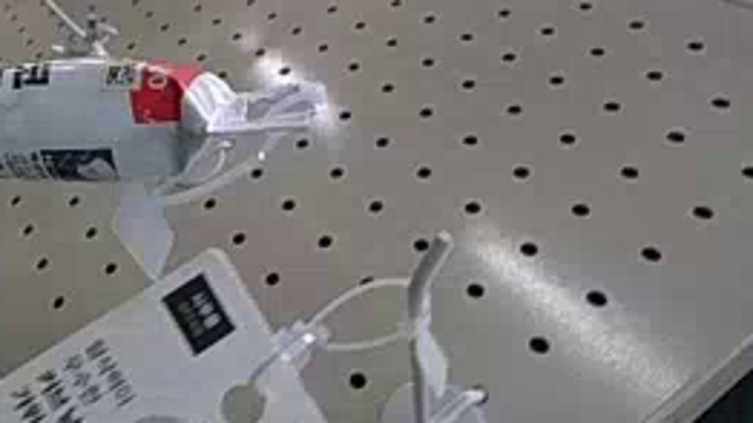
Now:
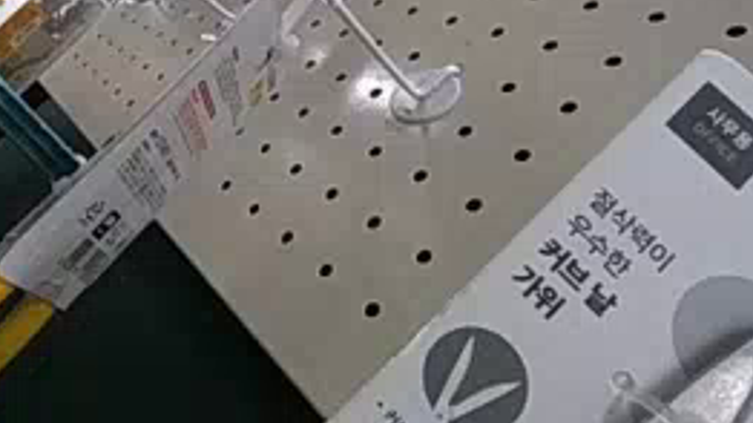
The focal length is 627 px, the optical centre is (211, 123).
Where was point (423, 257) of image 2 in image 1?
hidden
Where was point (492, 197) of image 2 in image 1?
hidden
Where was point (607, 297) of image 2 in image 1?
[75, 419]
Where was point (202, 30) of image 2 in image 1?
[54, 39]
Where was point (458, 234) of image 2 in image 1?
hidden
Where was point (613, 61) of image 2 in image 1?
[335, 173]
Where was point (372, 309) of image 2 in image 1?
hidden
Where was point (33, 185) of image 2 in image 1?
out of view
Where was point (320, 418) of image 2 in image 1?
out of view
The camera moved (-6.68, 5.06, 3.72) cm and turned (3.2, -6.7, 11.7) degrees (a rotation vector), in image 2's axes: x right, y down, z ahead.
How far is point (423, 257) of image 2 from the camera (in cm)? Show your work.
Match in image 1: hidden, so can't triangulate
Depth ≈ 24.9 cm
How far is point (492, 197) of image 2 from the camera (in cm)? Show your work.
Match in image 1: hidden, so can't triangulate
Depth ≈ 24.7 cm
